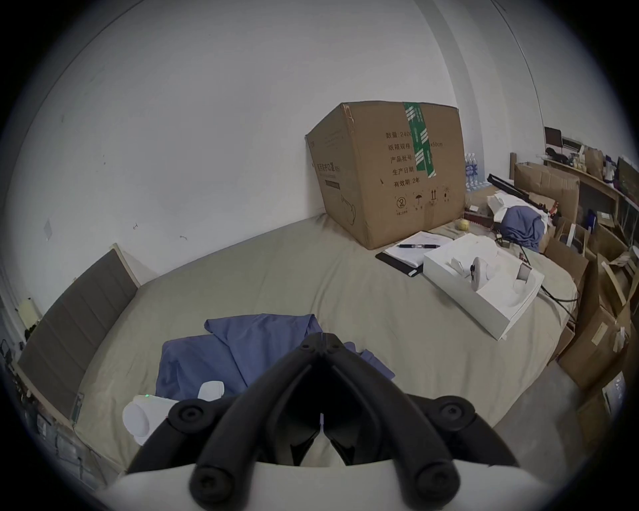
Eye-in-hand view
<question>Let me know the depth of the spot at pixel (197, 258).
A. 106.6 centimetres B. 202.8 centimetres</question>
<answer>A</answer>
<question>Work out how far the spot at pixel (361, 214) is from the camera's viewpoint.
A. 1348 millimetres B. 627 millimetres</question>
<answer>B</answer>
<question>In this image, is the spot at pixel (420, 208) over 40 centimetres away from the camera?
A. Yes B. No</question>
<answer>A</answer>
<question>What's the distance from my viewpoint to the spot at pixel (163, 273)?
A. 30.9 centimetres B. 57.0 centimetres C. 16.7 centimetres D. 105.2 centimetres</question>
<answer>D</answer>
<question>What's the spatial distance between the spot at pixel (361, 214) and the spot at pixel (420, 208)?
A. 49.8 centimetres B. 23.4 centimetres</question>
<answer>B</answer>
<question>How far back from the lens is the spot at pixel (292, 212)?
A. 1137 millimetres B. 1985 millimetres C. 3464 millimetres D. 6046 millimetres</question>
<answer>A</answer>
